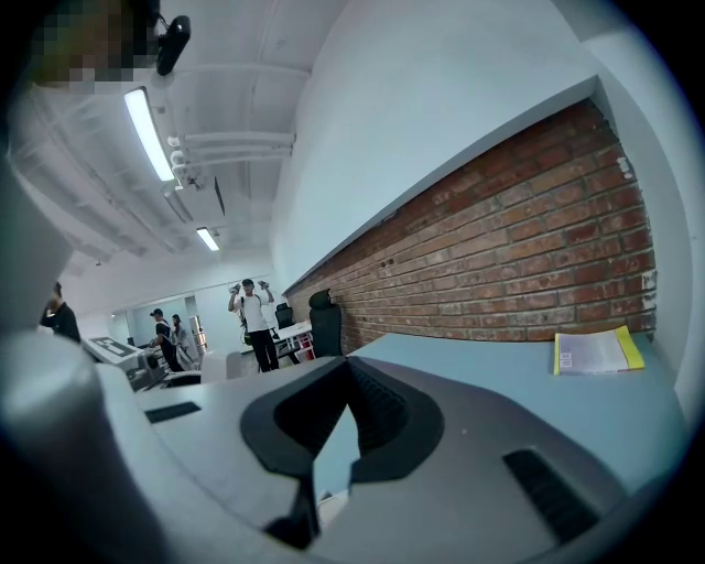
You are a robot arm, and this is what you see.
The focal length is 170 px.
[request] Would you say the spot at (429, 131) is behind the spot at (274, 199), depth-wise, from the camera's view? Return a boolean.
[reply] False
[request] the depth at the spot at (293, 340)? Answer in centimeters. Leave out the unit.
[reply] 188
[request] what is distance between the spot at (429, 131) and the spot at (472, 193)
Answer in centimeters. Leave out the unit.
[reply] 27
[request] Which one is more in the foreground, the spot at (209, 301) or the spot at (304, 269)?
[reply] spot at (304, 269)
[request] dist the spot at (304, 269) to the spot at (293, 340)? Answer in centimeters. Leave out the unit.
[reply] 88
[request] Depth to the spot at (472, 193), please. Answer in centimeters. Leave out the unit.
[reply] 50
[request] Less than 300 cm from the camera: is that where the spot at (296, 206) is? Return a boolean.
[reply] True
[request] Determine the distance from the spot at (296, 206) to the spot at (274, 199). Answer in centimeters. Leave out the unit.
[reply] 157
